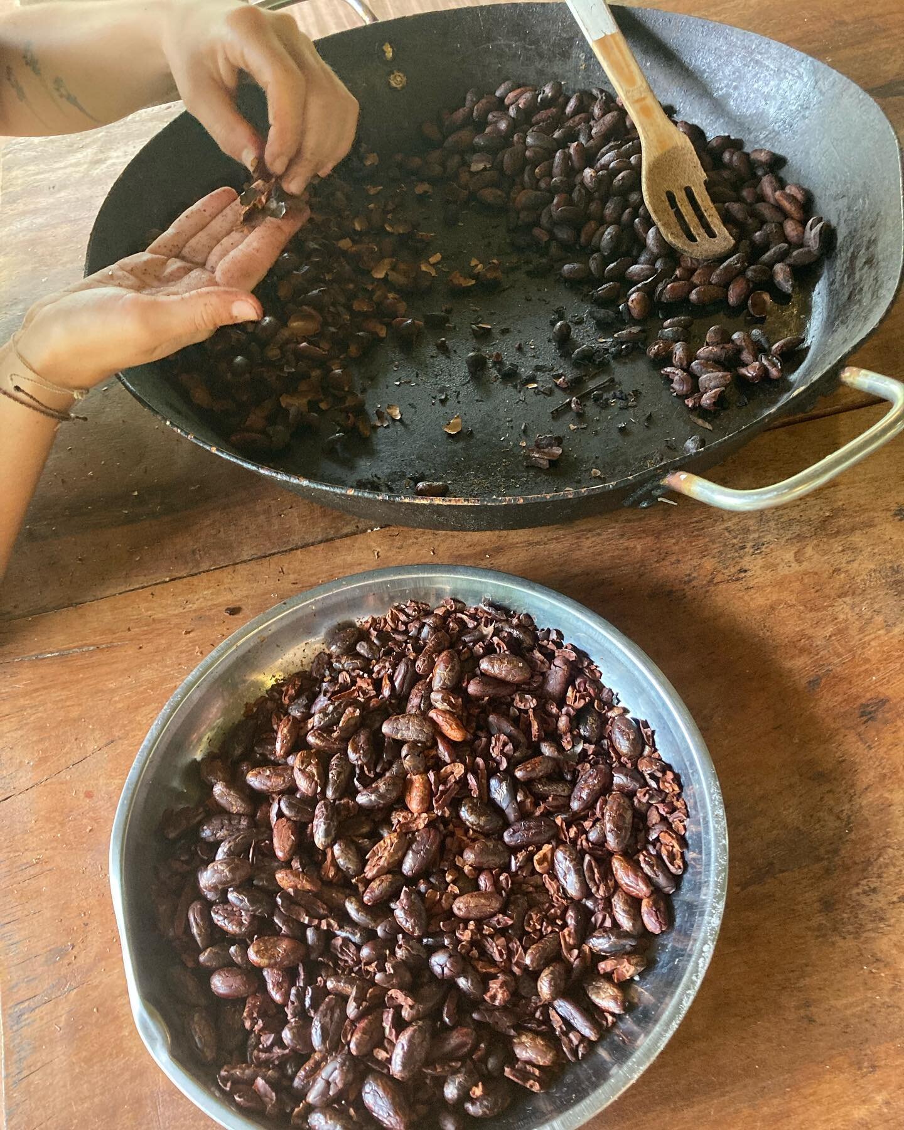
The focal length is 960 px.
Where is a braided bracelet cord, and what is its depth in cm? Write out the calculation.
Location: (39, 378)
Endpoints: (7, 347), (83, 399)
Size in the image = √((83 − 7)² + (399 − 347)²) = 92 px
Physical size ≈ 4.7 cm
Distance = focal length × physical size ÷ size in the image = 960 × 4.7 ÷ 92 = 49.0 cm
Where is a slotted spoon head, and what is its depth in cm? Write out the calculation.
Location: (680, 196)
Endpoints: (655, 131), (709, 258)
Size in the image = √((709 − 655)² + (258 − 131)²) = 138 px
Physical size ≈ 8.0 cm
Distance = focal length × physical size ÷ size in the image = 960 × 8.0 ÷ 138 = 55.7 cm
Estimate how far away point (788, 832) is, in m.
0.442
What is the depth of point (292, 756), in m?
0.441
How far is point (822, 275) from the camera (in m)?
0.543
